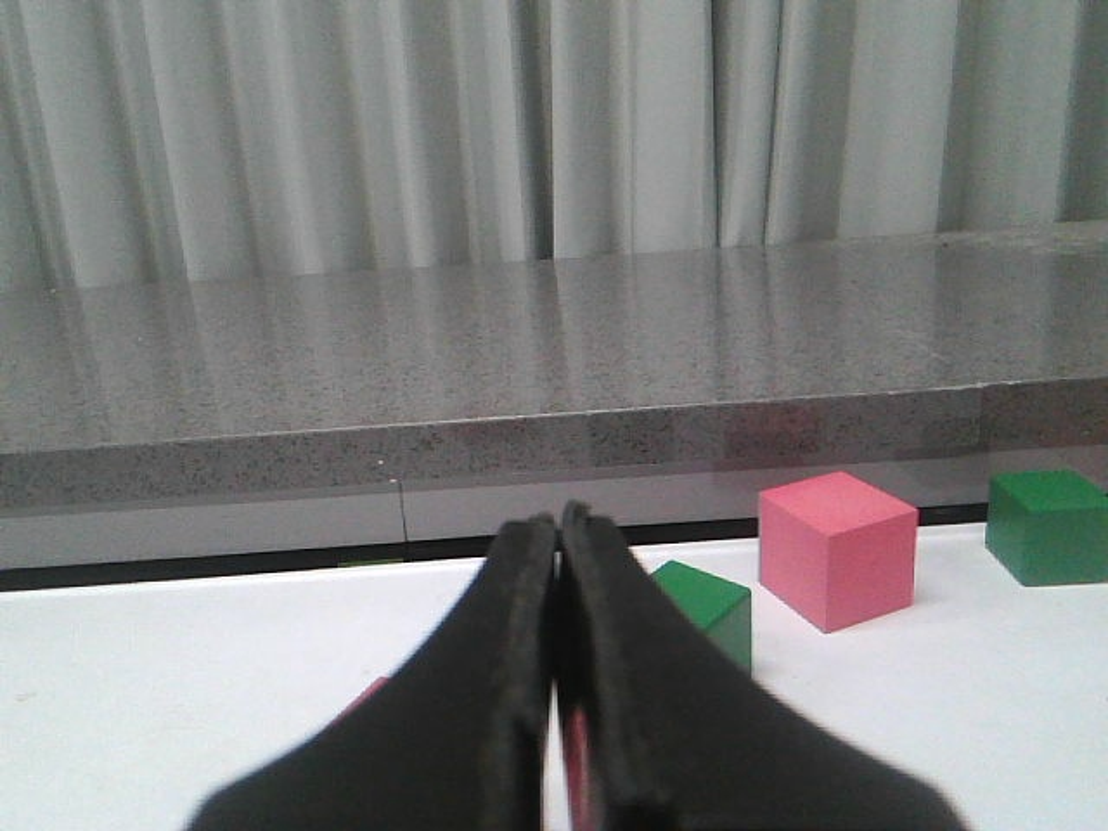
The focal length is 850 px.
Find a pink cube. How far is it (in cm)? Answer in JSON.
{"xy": [837, 535], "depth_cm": 43.9}
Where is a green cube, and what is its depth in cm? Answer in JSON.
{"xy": [1048, 515], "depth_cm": 46.8}
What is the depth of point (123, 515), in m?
0.56
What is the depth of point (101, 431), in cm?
56.5
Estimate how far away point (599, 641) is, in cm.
8.1
